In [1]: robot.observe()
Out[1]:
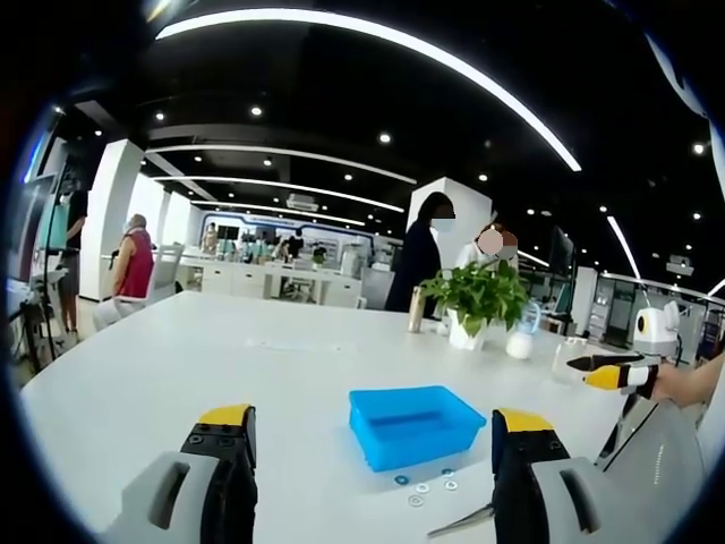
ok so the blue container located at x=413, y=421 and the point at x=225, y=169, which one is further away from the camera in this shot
The point at x=225, y=169
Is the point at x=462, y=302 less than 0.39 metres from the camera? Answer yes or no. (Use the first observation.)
No
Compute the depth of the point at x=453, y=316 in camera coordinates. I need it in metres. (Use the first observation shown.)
0.85 metres
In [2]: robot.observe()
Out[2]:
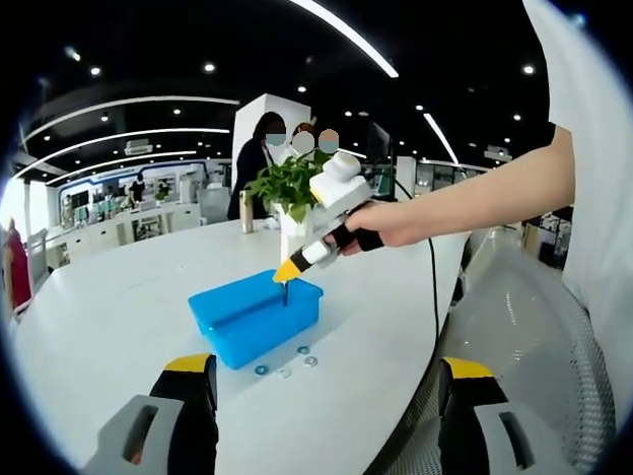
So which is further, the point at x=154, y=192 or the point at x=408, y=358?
The point at x=154, y=192
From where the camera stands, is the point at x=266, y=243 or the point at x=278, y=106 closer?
The point at x=266, y=243
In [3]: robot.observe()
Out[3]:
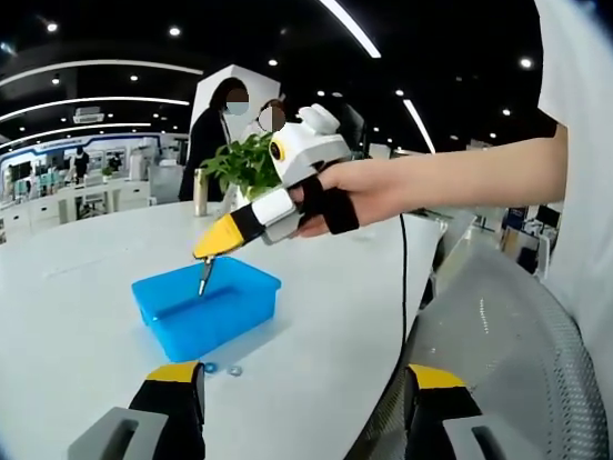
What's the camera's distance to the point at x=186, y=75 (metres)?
2.77 metres
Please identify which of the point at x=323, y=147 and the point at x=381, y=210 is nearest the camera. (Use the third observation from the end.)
The point at x=323, y=147
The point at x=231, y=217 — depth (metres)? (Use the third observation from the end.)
4.65 metres
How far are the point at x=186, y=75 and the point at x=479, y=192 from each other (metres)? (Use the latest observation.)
4.14 metres
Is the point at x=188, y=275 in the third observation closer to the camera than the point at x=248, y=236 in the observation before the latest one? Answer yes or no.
Yes
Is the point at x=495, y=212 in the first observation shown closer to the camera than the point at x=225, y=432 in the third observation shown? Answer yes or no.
No
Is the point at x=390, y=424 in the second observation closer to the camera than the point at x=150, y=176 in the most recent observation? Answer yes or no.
Yes
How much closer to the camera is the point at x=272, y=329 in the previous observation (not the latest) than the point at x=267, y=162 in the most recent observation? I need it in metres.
0.47 metres
